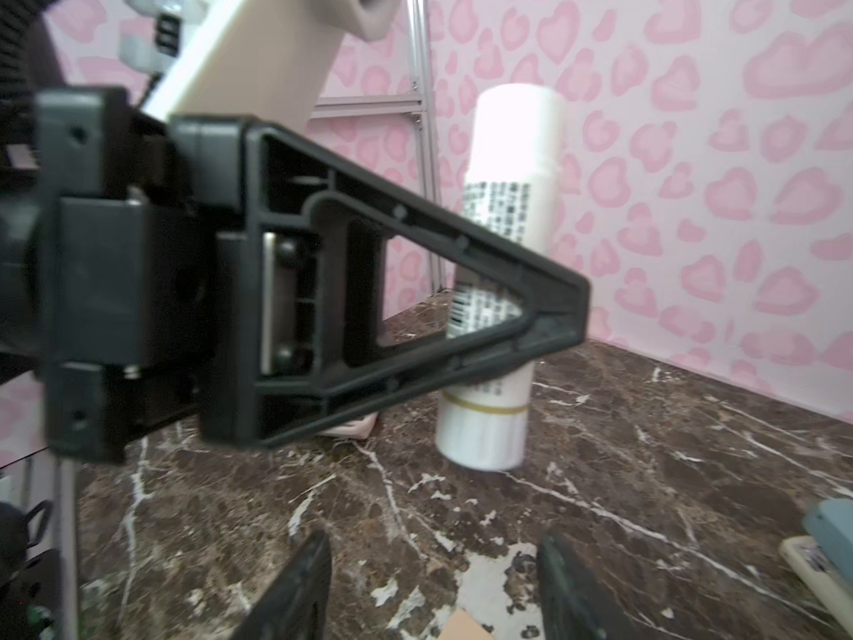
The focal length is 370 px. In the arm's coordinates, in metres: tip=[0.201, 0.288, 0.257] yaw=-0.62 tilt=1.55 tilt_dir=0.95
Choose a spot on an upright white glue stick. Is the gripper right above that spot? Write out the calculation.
Upright white glue stick: pixel (507, 149)
Where the gripper would land: below the picture
Error right in the picture ≈ 0.028 m
Error up in the picture ≈ 0.036 m
Picture right, in the arm's axes = (cos(yaw), sin(yaw)) = (cos(-0.62), sin(-0.62)) = (0.814, -0.581)
Picture up, in the arm's axes = (-sin(yaw), cos(yaw)) = (0.581, 0.814)
Move = error right × picture right + error up × picture up = 0.028 × (0.814, -0.581) + 0.036 × (0.581, 0.814) = (0.044, 0.013) m
Goal = tip + move = (0.201, 0.288) + (0.044, 0.013) = (0.245, 0.301) m
Distance to move = √(0.044² + 0.013²) = 0.046 m
Lined up (within 0.02 m)? 0.046 ≥ 0.02, so no
